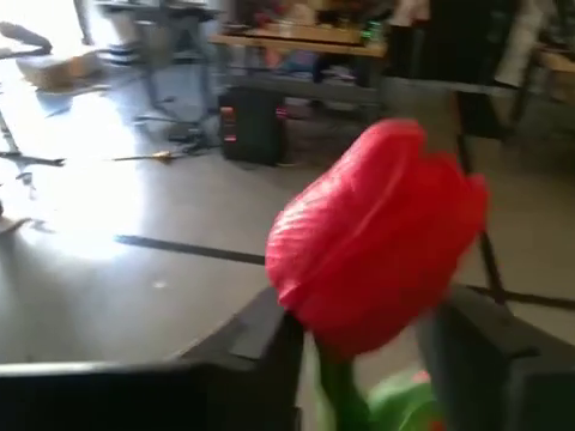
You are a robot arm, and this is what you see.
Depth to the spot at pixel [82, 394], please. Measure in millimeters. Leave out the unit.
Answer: 37
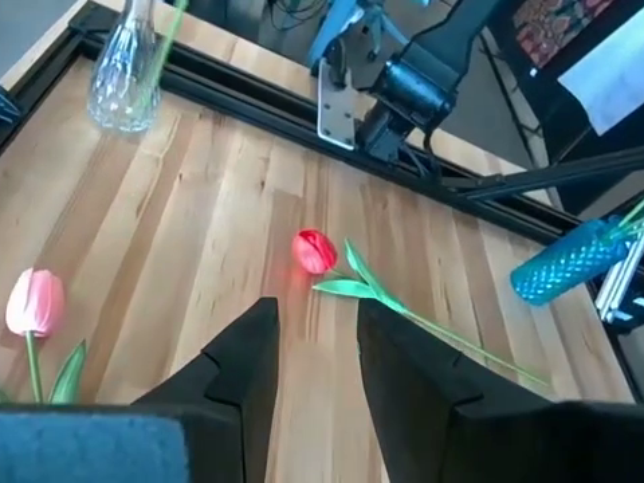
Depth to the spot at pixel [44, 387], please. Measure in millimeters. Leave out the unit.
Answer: 265
